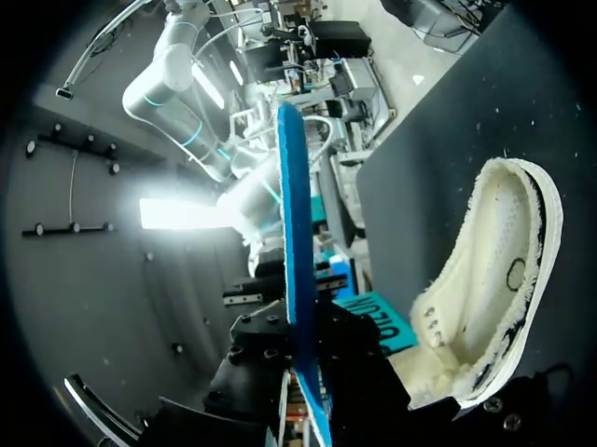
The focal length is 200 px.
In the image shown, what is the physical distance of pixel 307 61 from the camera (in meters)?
1.505

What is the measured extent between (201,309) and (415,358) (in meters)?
3.631

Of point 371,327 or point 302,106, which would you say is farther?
point 302,106

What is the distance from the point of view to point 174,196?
2586 millimetres

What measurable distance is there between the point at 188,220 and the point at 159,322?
1490 mm

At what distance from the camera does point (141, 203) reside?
136.3 cm

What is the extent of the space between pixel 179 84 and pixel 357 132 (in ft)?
8.914

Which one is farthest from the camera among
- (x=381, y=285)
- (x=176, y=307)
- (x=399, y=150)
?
(x=176, y=307)

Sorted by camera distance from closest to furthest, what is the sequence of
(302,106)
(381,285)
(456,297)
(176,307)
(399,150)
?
(456,297) < (399,150) < (381,285) < (302,106) < (176,307)

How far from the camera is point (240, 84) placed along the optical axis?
15.937 ft

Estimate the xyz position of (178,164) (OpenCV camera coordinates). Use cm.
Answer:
(-203.1, -104.6, 261.3)

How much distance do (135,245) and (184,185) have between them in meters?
1.452

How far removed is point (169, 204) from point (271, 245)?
208.9 centimetres

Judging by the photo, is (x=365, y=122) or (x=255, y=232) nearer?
(x=255, y=232)

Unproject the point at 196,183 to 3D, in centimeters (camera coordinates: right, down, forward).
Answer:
(-202.6, -84.6, 326.5)

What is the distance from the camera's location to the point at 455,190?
6.85 inches

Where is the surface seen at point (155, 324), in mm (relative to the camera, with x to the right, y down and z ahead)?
(-1947, 1259, 1808)

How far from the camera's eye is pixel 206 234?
3559 mm

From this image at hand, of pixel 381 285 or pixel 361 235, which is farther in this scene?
pixel 361 235

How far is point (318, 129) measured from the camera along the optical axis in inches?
150.25

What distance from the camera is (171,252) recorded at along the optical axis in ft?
8.136

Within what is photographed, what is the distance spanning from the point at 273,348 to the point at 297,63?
227.4 centimetres

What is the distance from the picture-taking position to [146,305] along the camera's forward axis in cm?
176.7
